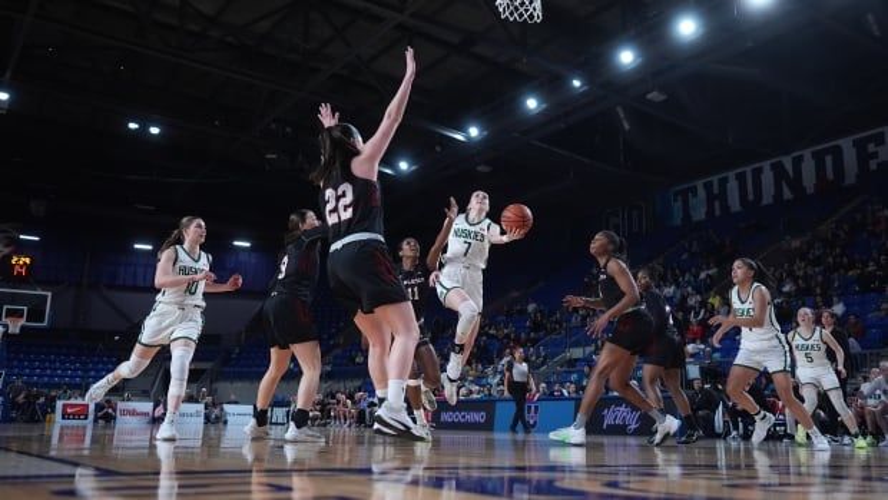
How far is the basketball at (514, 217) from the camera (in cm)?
732.8
